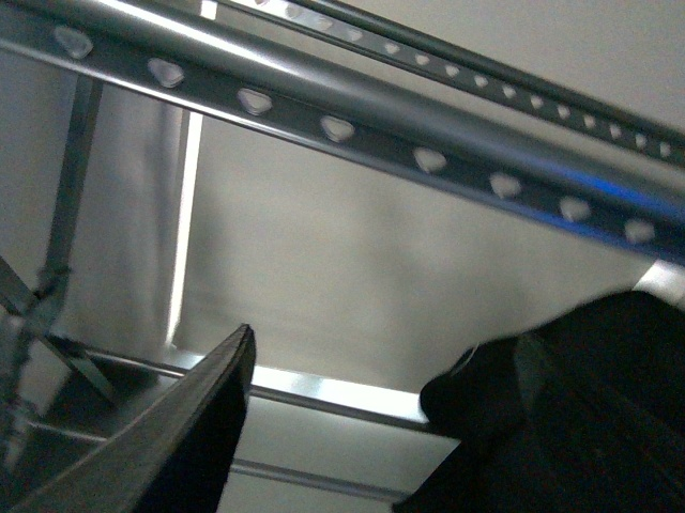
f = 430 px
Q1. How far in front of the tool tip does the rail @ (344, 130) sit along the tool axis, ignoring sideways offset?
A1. ~0.20 metres

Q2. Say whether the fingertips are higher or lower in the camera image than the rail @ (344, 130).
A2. lower

